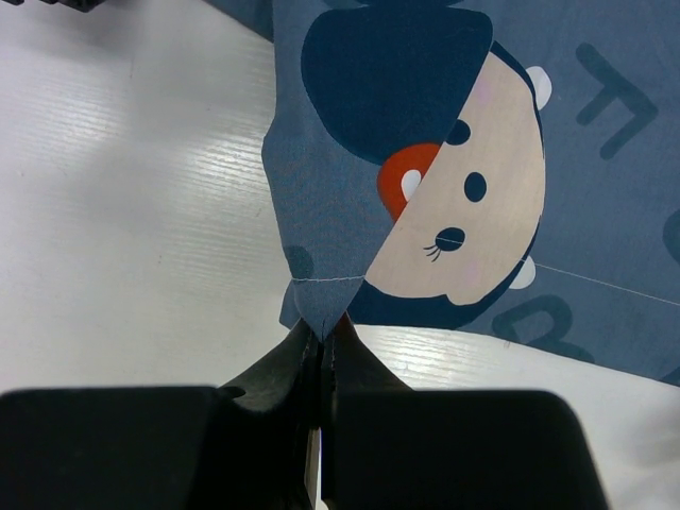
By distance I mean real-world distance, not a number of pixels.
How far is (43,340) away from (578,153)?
33.1cm

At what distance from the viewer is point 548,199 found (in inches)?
9.49

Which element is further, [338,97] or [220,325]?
[220,325]

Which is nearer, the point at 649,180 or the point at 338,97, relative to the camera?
the point at 338,97

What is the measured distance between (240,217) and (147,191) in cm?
5.4

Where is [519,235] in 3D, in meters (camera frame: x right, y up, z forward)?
(0.103, 0.013, 0.243)

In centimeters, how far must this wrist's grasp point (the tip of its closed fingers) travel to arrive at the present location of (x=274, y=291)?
10.1

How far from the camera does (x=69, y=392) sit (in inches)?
1.37

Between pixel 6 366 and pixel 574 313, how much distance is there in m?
0.339

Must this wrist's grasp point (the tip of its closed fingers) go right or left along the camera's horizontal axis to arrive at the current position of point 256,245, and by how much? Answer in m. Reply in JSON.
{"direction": "left", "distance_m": 0.044}

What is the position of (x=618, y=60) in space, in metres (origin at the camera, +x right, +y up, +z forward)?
(0.154, 0.110, 0.231)

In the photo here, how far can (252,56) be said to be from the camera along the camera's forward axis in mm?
227

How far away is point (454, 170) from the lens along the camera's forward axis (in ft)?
0.775

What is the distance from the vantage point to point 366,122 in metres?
0.219

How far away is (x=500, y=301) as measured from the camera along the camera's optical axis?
0.813 ft

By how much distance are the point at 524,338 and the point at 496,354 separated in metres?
0.019

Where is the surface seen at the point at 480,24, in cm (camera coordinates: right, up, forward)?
(7.5, 12.6, 22.5)

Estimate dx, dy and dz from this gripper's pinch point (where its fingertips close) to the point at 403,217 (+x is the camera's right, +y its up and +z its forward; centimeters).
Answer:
(4.0, 4.2, 9.0)

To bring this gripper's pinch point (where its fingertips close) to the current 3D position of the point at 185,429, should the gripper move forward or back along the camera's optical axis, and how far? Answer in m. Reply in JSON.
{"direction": "back", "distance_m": 0.117}

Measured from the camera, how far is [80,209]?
236mm

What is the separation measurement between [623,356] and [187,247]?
0.888 feet

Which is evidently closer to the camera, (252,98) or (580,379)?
(252,98)

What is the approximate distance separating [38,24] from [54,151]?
6.6 centimetres

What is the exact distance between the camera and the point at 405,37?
8.57 inches

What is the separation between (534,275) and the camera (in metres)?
0.246
